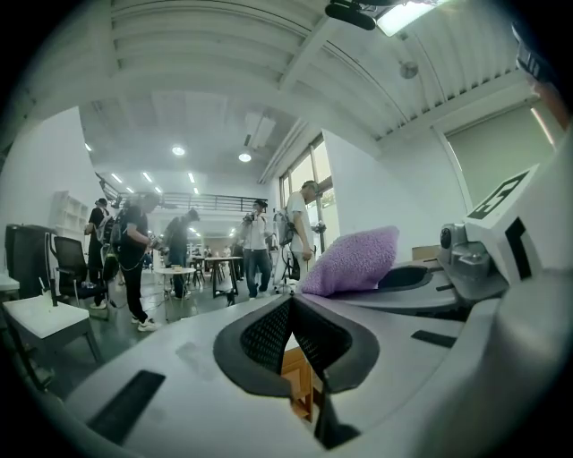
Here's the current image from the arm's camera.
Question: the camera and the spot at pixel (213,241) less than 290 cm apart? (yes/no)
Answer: No

